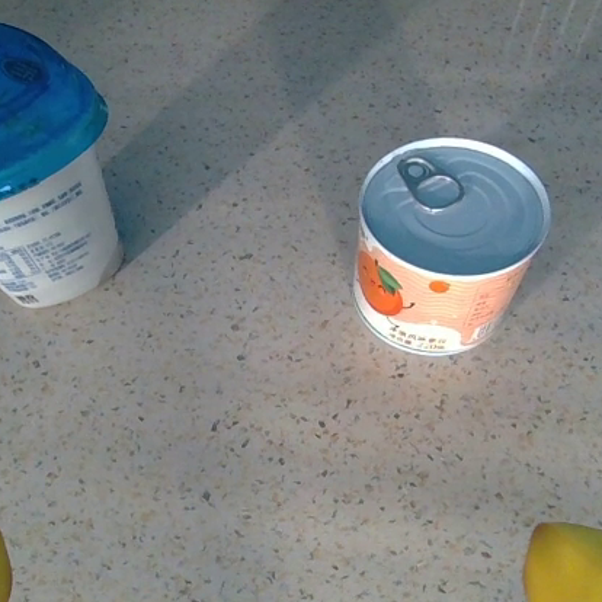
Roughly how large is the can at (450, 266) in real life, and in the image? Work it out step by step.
Physical span ≈ 9.3 cm
Edge pixels: (444, 354), (460, 139)
Span in pixels = √((460 - 444)² + (354 - 139)²) = 216 px
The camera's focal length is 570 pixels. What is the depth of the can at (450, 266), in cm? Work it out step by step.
Depth = focal length × physical span / span in pixels = 570 × 9.3 / 216 = 24.5 cm
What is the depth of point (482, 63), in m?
0.363
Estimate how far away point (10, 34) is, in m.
0.231
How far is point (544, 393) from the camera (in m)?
0.248
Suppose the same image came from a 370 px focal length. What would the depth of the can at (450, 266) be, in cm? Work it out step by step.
Depth = focal length × physical span / span in pixels = 370 × 9.3 / 216 = 15.9 cm
